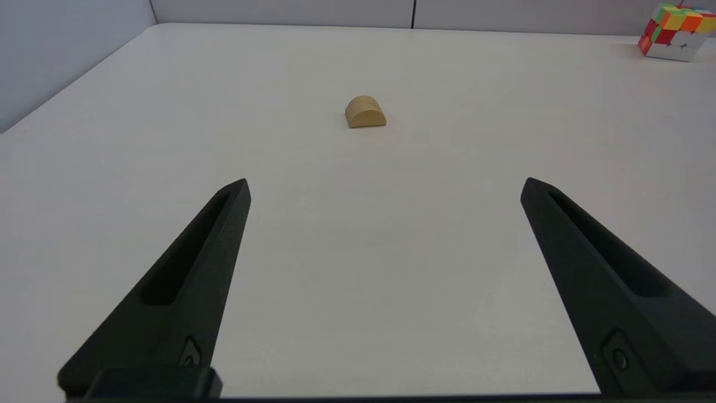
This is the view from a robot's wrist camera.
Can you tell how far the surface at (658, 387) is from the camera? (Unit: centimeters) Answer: 6.7 centimeters
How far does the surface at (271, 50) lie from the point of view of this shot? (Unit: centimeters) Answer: 55.2 centimeters
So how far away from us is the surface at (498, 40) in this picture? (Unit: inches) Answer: 23.1 inches
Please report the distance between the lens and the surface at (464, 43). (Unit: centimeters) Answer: 57.6 centimeters
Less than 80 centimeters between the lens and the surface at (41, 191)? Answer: Yep
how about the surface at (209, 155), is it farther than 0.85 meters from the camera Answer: Nope
